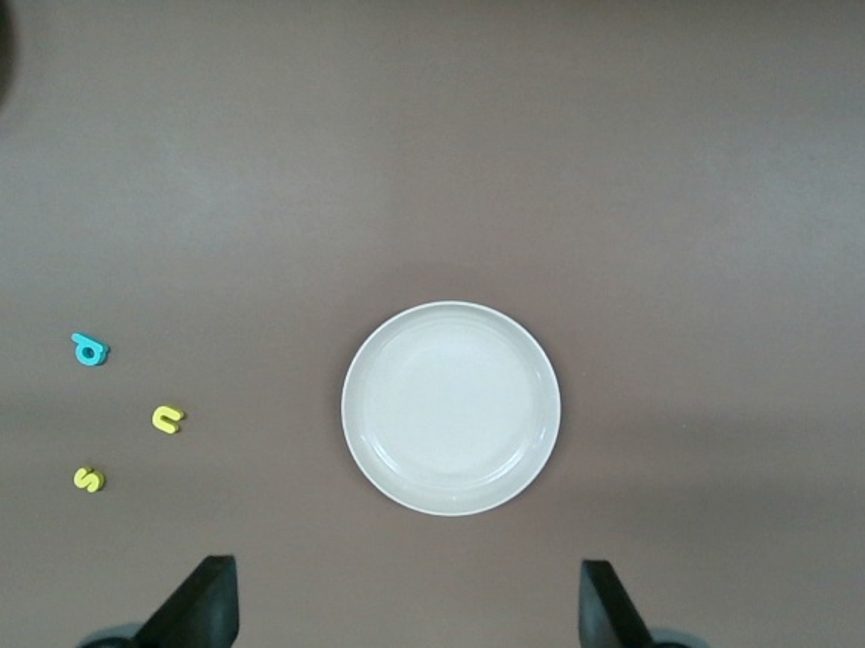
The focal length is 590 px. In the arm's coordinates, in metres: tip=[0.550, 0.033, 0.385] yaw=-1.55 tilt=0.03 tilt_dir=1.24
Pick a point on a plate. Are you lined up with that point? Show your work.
Plate: pixel (450, 399)
Spot straight below the gripper: (448, 381)
Gap right in the picture: about 0.003 m
Gap up in the picture: about -0.017 m
Picture right, in the arm's axes = (cos(yaw), sin(yaw)) = (cos(-1.55), sin(-1.55)) = (0.021, -1.000)
Picture up, in the arm's axes = (-sin(yaw), cos(yaw)) = (1.000, 0.021)
Move = gap right * picture right + gap up * picture up = 0.003 * (0.021, -1.000) + (-0.017) * (1.000, 0.021) = (-0.017, -0.003) m
New position = tip + move = (0.550, 0.033) + (-0.017, -0.003) = (0.533, 0.030) m
Length of the move = sqrt((-0.017)^2 + (-0.003)^2) = 0.017 m
Lined up (within 0.02 m)? 0.017 < 0.02, so yes
